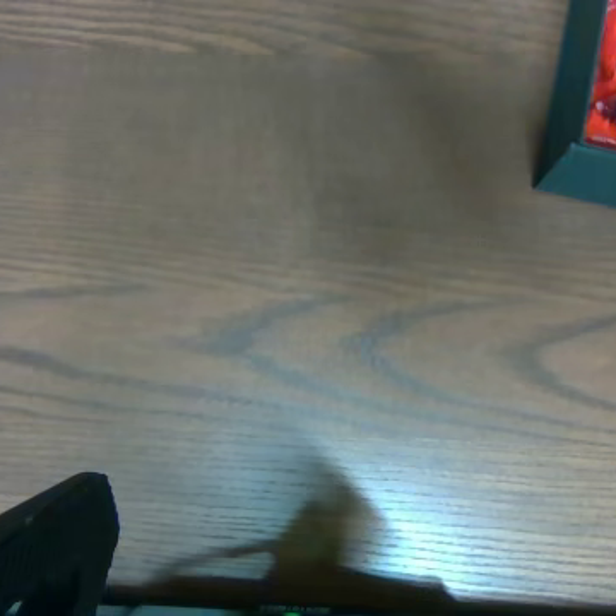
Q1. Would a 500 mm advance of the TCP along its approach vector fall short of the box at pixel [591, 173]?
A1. no

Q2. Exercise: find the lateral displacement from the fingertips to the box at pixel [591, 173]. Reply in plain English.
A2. That's 143 mm right.

